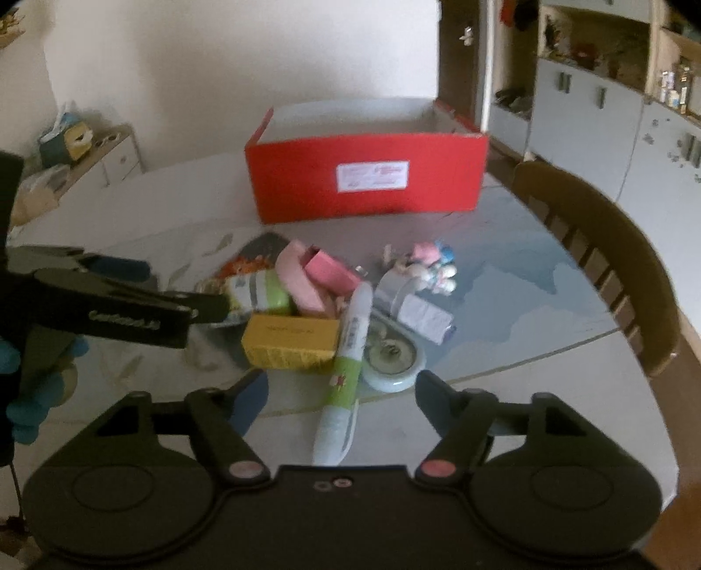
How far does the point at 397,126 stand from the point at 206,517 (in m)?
0.57

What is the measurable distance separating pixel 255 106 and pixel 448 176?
1.06m

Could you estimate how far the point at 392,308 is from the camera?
0.826 feet

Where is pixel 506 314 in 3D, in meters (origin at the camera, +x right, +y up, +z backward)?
(0.148, -0.015, -0.274)

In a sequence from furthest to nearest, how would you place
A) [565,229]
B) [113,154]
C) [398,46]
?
[398,46], [113,154], [565,229]

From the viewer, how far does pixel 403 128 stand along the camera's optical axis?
0.50m

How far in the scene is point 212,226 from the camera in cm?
41.2

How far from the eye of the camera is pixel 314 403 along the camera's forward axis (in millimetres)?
227

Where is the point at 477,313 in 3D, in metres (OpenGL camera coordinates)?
(0.120, -0.014, -0.277)

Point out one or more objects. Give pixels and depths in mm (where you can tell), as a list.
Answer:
- round pale green tin (394,360): 234 mm
- white label (416,307): 242 mm
- blue glove (26,400)

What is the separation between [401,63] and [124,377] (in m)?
1.34

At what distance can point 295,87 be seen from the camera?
106.1cm

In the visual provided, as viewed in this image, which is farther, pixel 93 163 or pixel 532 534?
pixel 93 163

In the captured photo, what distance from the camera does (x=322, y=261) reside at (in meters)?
0.28

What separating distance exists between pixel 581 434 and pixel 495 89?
3212mm

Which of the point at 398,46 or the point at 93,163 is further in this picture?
the point at 398,46

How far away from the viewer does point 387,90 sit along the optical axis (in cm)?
112.0

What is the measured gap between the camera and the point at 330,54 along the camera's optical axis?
0.98 metres
